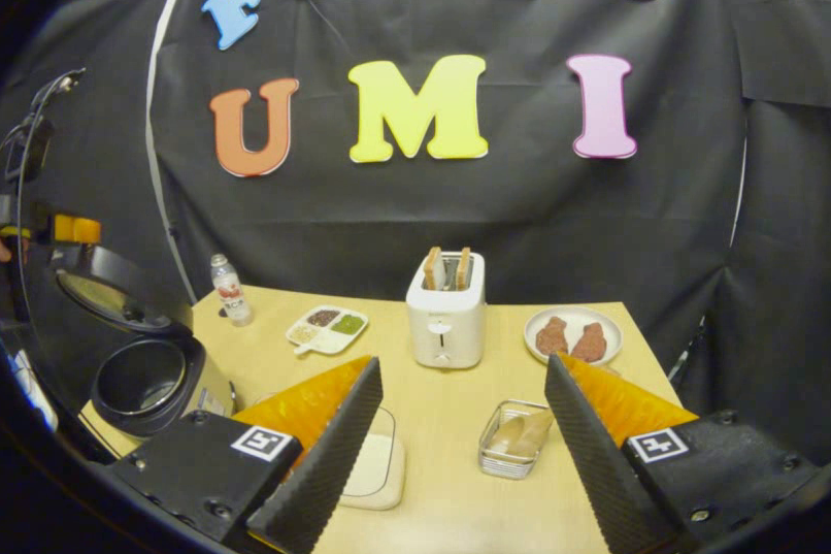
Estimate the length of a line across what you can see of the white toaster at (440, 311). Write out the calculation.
Real span ≈ 12.1 cm
Edges: (409, 312), (484, 310)
Span in pixels = sqrt((484 - 409)^2 + (312 - 310)^2) = 75 px
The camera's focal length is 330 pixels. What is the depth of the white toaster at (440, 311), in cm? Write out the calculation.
Depth = focal length * real span / span in pixels = 330 * 12.1 / 75 = 53.2 cm
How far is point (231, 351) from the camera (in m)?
0.55
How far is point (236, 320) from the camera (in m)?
0.63
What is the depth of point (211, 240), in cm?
80.7
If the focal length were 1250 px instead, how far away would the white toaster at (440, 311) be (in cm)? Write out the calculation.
Depth = focal length * real span / span in pixels = 1250 * 12.1 / 75 = 201.7 cm
